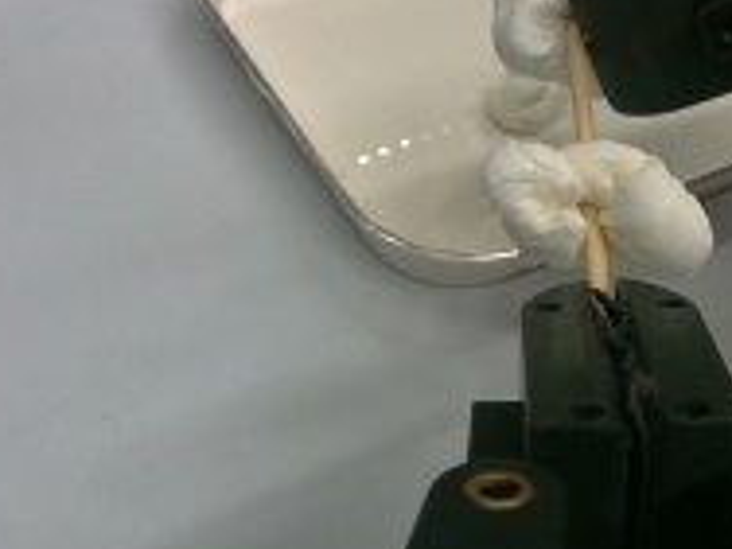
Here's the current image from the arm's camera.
Which one is closer up, point x=632, y=430 or point x=29, y=492? Format: JSON -> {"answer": "point x=632, y=430"}
Which one is closer up, point x=667, y=79 or point x=219, y=188? Format: JSON -> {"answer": "point x=667, y=79"}
Which one is closer up, point x=68, y=313 or point x=56, y=149? Format: JSON -> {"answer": "point x=68, y=313"}
Say how far point x=212, y=297 is from point x=68, y=313. (Unit: mm) Format: JSON -> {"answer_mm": 30}
